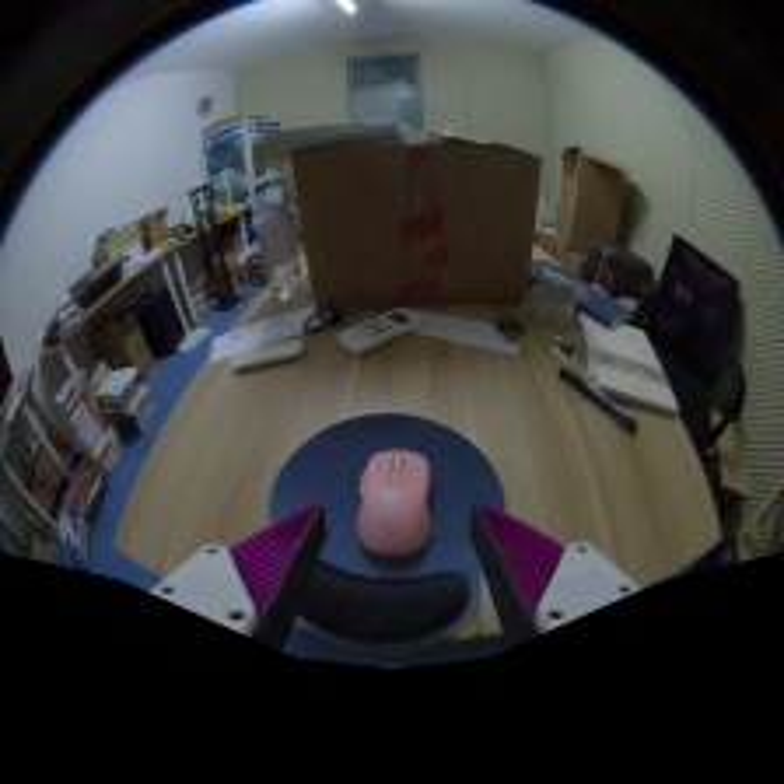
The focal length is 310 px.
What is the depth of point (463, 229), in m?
0.46
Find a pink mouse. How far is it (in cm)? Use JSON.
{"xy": [393, 519], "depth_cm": 22.9}
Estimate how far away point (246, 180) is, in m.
2.46
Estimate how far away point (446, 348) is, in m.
0.46
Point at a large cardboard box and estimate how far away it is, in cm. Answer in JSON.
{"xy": [449, 222], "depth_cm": 44.5}
